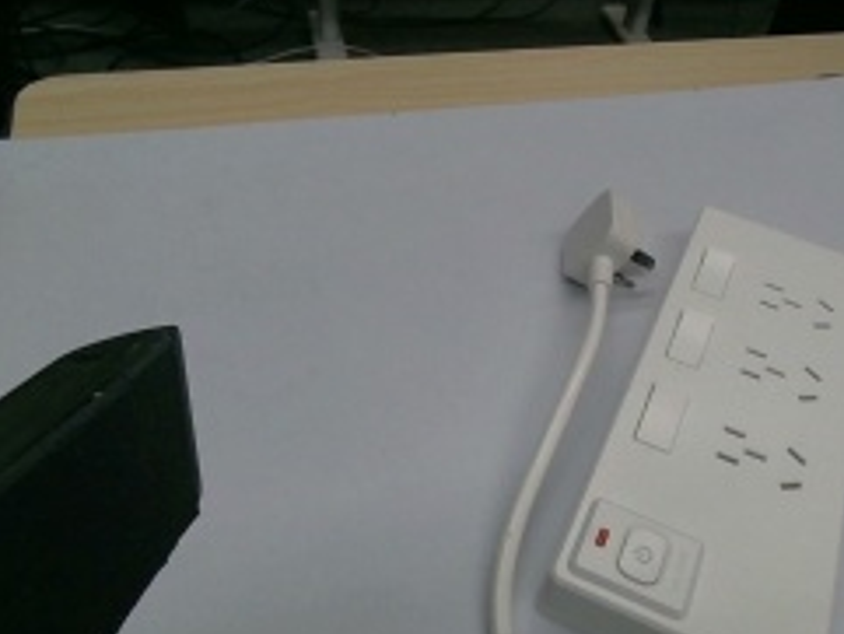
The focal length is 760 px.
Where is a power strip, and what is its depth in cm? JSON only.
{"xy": [695, 569], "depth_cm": 24.1}
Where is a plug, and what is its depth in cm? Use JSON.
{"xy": [607, 229], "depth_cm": 33.3}
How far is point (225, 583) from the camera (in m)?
0.244
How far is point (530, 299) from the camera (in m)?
0.347
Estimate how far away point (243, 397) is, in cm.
29.1
